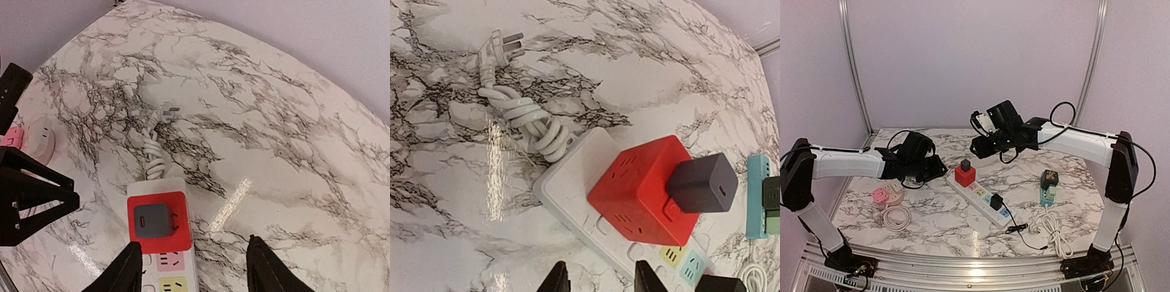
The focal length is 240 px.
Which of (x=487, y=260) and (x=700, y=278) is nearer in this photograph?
(x=487, y=260)

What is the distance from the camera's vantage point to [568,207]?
0.178 m

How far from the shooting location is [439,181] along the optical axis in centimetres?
16.3

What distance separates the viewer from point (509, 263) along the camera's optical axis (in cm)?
17.4

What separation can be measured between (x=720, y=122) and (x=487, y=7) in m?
0.375

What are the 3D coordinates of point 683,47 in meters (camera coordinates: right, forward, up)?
(0.161, 0.352, 0.164)

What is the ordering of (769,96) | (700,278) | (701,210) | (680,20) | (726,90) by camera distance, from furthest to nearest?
(769,96) → (726,90) → (680,20) → (700,278) → (701,210)

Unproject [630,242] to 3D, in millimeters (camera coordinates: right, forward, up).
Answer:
(39, 195, -84)

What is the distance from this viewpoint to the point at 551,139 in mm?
182

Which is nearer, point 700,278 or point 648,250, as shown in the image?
point 648,250

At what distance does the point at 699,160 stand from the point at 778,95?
67.3 centimetres

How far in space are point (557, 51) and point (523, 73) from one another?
0.157 ft

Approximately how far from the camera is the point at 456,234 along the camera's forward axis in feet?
0.527

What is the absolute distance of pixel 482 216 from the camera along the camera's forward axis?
0.174m

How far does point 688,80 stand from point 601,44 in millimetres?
155

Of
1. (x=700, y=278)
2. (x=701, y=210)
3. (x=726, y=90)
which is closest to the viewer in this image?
(x=701, y=210)

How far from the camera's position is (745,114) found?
421 mm

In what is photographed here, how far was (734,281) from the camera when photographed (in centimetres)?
19.3

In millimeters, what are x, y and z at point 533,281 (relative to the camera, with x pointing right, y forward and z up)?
(-45, 179, -114)

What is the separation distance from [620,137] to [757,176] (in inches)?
11.78

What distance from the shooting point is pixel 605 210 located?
0.572ft

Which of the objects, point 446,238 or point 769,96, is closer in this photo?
point 446,238

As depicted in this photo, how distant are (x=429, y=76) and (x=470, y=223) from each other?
0.127m
